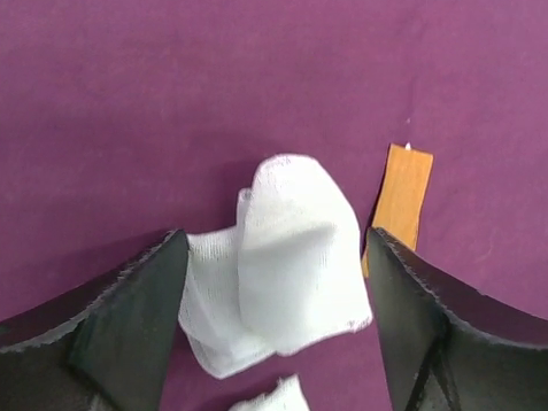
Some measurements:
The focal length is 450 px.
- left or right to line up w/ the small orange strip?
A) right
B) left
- A
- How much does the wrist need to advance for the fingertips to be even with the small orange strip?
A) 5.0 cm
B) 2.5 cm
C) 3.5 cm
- C
